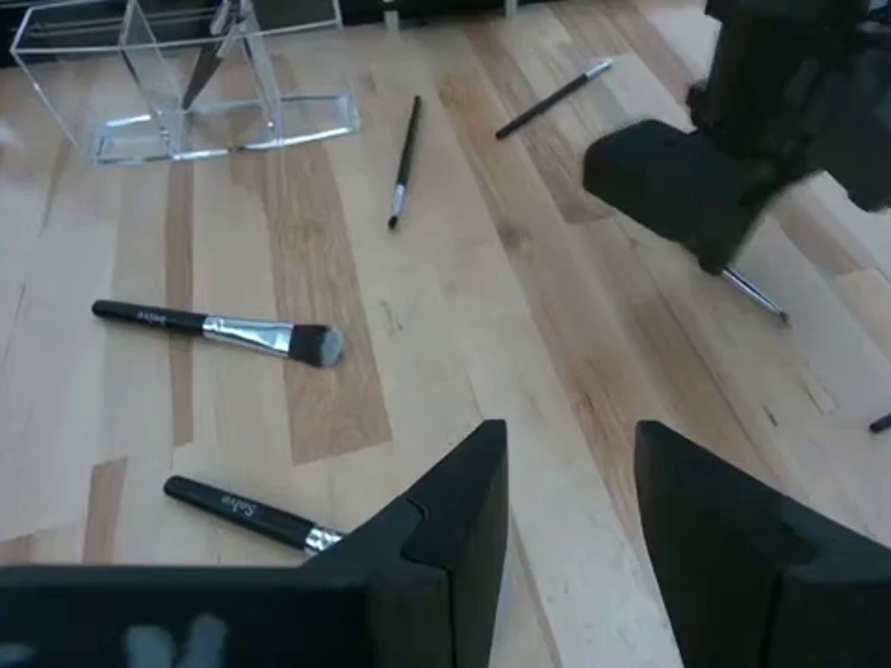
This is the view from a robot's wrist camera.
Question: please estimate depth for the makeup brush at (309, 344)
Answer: 30.3 cm

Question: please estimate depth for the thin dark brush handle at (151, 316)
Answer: 31.2 cm

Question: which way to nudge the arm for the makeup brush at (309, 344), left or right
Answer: left

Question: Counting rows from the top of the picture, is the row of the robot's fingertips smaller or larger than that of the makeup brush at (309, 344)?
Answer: larger

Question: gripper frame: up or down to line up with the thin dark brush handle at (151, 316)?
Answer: down

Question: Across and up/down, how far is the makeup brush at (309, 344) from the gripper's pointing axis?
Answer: left: 11.4 cm, down: 5.4 cm

